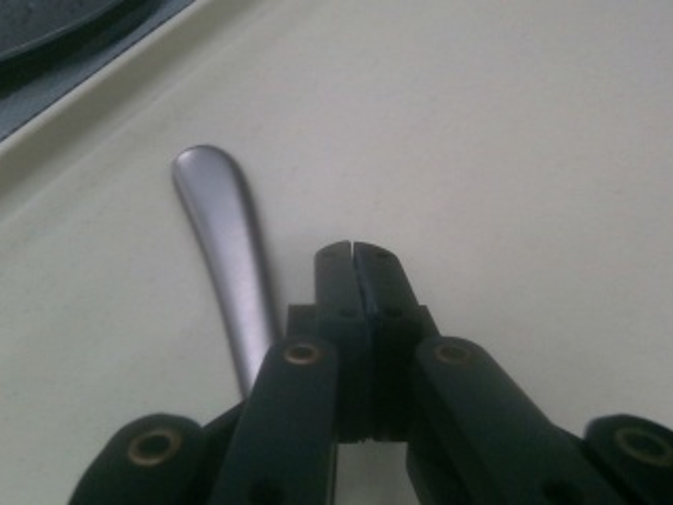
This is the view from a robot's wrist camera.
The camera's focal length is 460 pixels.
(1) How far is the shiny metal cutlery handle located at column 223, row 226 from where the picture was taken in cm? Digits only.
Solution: 12.1
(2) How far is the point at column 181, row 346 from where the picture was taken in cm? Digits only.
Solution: 11.0
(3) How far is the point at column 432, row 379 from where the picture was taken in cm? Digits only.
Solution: 6.6
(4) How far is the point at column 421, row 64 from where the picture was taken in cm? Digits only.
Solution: 15.0
